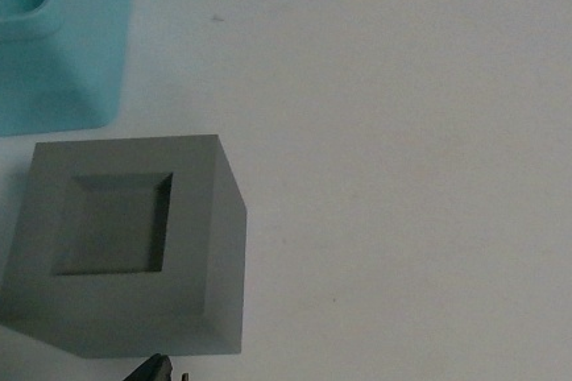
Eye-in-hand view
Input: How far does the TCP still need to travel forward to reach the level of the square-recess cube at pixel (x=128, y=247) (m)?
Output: roughly 0.133 metres
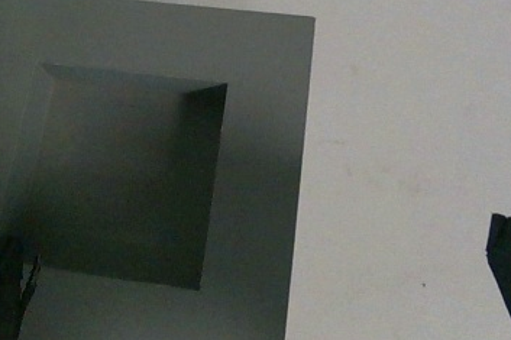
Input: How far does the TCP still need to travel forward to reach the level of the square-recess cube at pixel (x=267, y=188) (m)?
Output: roughly 0.029 metres
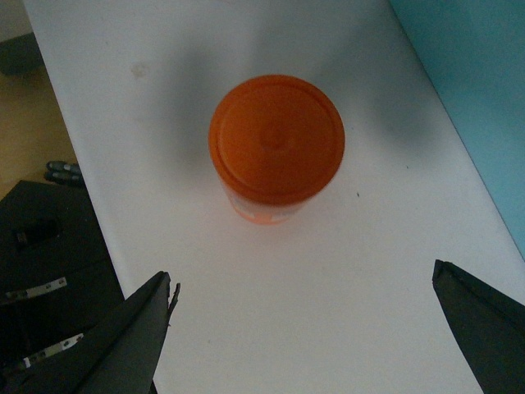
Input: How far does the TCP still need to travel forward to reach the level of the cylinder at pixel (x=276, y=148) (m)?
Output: roughly 0.028 metres
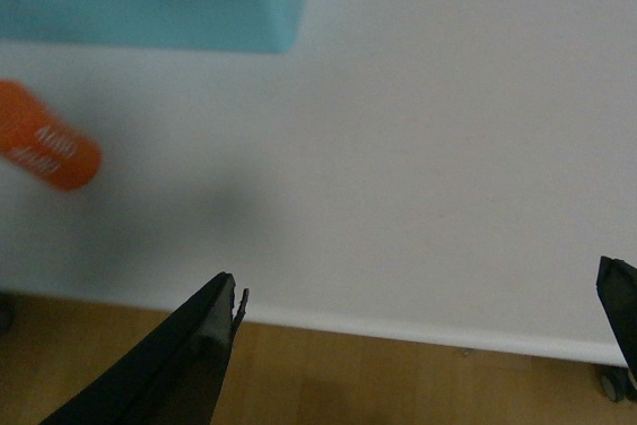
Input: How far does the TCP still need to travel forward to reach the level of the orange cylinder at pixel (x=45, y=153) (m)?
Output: roughly 0.200 metres
